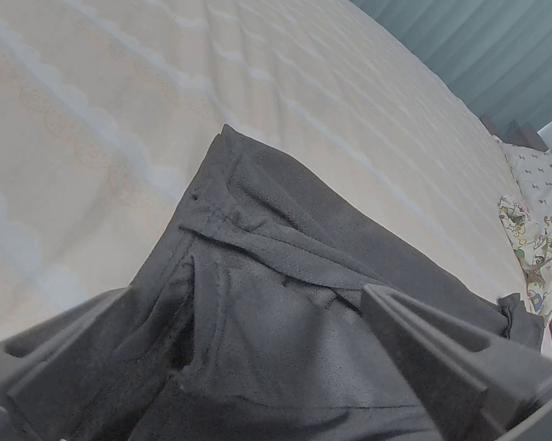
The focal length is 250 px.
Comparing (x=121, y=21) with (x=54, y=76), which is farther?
(x=121, y=21)

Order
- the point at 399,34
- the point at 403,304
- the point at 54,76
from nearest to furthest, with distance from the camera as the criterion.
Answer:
the point at 403,304
the point at 54,76
the point at 399,34

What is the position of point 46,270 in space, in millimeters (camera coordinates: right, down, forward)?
(-97, 27, 85)

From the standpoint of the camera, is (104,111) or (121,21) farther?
(121,21)

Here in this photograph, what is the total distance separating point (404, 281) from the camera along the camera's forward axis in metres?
0.19

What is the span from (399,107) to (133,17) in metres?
0.43

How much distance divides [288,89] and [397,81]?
40.4cm

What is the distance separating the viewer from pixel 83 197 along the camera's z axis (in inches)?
4.09

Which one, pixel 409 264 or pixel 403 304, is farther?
pixel 409 264

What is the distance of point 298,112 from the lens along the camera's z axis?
0.748ft

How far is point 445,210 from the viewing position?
324 mm

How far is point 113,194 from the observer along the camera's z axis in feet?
0.37

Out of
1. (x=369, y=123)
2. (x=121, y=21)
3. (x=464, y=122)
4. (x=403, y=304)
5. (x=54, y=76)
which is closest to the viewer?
(x=403, y=304)

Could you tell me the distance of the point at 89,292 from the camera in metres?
0.09

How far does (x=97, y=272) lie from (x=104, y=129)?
0.08 metres

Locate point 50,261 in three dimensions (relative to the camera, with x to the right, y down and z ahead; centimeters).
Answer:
(-9.7, 2.3, 8.7)

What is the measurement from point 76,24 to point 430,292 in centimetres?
37.4

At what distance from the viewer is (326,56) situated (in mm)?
336

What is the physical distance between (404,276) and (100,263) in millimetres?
203

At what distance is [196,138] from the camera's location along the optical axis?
15.3 cm

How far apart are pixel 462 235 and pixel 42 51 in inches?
19.72

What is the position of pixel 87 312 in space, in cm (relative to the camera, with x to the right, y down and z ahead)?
(-5.8, 3.2, 6.7)

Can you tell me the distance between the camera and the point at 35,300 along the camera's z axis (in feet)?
0.26
